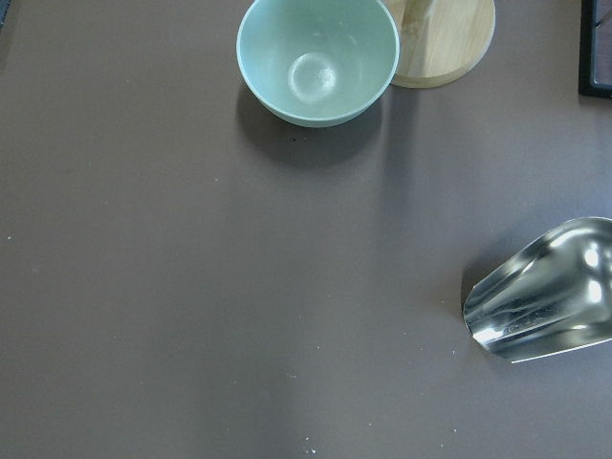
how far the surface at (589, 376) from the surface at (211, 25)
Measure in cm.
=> 46.4 cm.
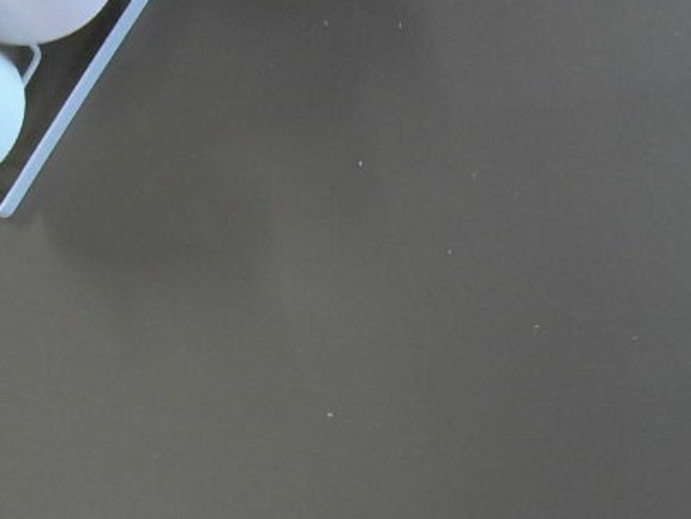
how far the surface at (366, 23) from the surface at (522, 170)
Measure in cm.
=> 11.3 cm.
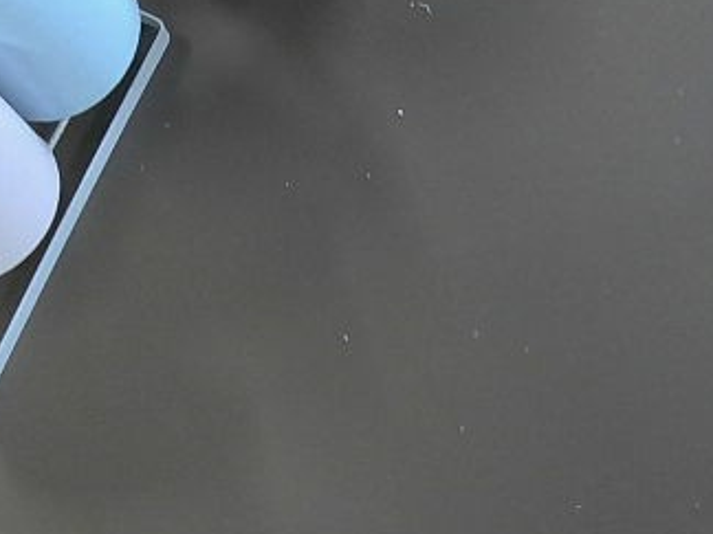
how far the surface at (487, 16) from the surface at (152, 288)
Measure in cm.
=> 21.0 cm.
